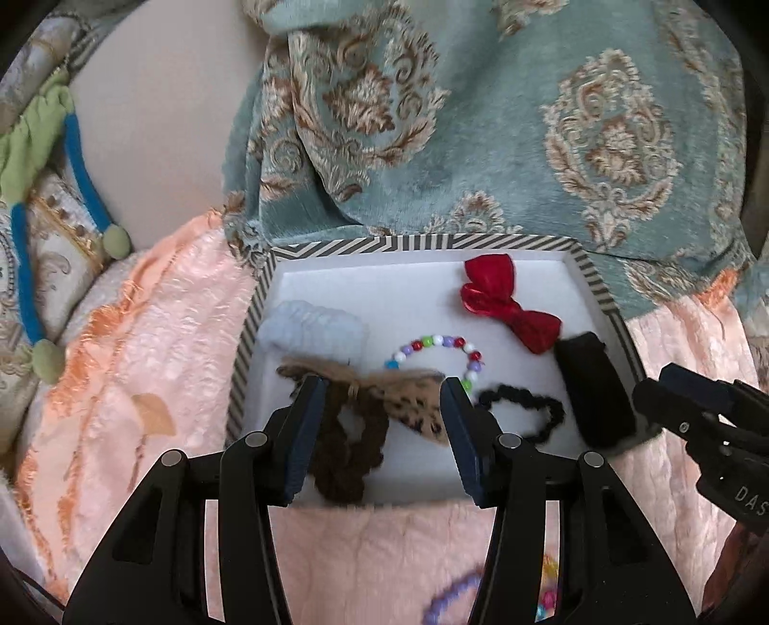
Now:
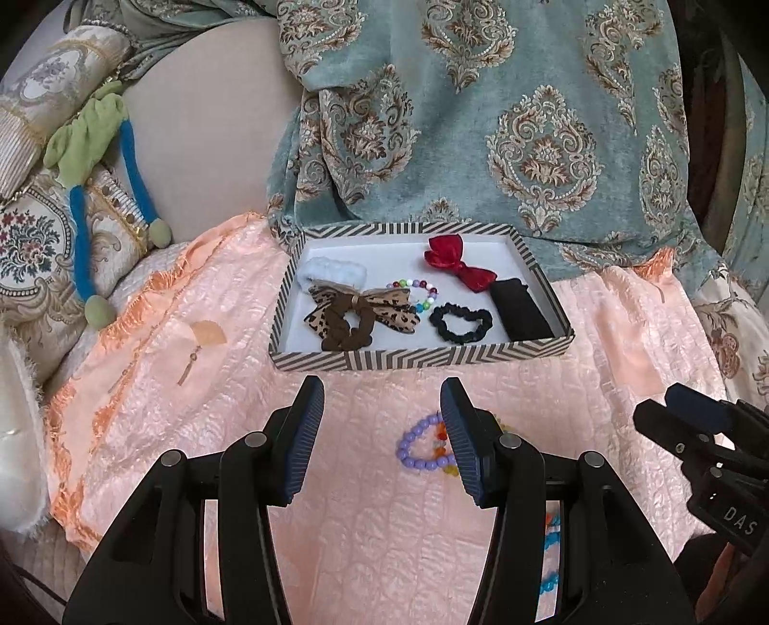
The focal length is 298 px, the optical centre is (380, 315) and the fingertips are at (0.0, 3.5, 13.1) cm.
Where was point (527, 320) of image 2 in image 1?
[605, 401]
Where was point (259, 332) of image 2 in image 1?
[214, 424]
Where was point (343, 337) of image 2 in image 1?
[336, 468]
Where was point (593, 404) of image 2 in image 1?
[660, 510]
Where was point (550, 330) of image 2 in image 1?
[633, 417]
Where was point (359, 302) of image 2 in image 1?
[361, 395]
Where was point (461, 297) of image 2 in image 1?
[516, 367]
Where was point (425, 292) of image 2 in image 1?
[463, 358]
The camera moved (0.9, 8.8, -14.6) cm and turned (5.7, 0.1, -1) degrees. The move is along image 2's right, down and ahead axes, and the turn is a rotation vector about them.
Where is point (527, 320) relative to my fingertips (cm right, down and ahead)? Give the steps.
Same point in image 1: (605, 401)
Lens distortion: too large to triangulate
Estimated depth: about 30.4 cm
Right of the camera: about 16.4 cm
Down from the camera: about 0.6 cm
Offset = (right, down, depth) - fingertips = (16.4, 0.6, 30.4) - (0.0, 3.5, 13.1) = (16.4, -2.9, 17.3) cm
Would closing now pinch that exact spot? no
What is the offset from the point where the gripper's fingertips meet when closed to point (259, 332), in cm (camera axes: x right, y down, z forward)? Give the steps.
Same point in image 1: (214, 424)
Lens distortion: too large to triangulate
Estimated depth: about 32.8 cm
Right of the camera: about -14.3 cm
Down from the camera: about 2.0 cm
Offset = (right, down, depth) - fingertips = (-14.3, 2.0, 32.8) - (0.0, 3.5, 13.1) = (-14.3, -1.5, 19.7) cm
Would closing now pinch that exact spot? no
